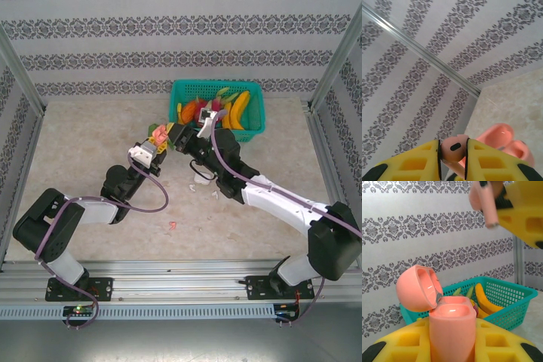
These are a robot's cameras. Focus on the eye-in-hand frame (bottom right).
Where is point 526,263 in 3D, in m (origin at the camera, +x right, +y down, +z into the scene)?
(0.376, -0.041, 0.754)

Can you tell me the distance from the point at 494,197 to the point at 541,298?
615 mm

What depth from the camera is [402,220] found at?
0.457 m

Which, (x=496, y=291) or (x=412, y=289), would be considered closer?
(x=412, y=289)

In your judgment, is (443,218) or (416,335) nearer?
(416,335)

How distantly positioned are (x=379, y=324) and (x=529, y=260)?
70.8 centimetres

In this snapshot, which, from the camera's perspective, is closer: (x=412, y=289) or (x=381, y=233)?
(x=412, y=289)

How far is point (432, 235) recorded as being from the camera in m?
0.517

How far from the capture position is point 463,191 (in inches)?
22.15

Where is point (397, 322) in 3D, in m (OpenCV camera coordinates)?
(-0.181, 0.168, 0.488)

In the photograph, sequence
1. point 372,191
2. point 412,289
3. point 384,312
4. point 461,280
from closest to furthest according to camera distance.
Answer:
point 412,289
point 372,191
point 384,312
point 461,280

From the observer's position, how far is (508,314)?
37.7cm

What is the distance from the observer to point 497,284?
21.29 inches

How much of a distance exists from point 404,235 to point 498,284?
0.364m

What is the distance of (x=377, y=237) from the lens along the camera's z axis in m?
0.426

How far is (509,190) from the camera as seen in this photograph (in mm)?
77

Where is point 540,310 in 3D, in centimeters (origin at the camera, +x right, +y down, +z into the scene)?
(30.1, 13.4, 50.3)

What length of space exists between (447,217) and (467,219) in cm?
9.5

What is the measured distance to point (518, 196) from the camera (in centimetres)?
7.3

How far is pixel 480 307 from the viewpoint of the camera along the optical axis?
49.0cm

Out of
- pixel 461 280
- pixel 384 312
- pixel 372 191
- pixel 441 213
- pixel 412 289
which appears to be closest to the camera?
pixel 412 289

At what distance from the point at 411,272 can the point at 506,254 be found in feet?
2.430

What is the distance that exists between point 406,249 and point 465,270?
0.255 m
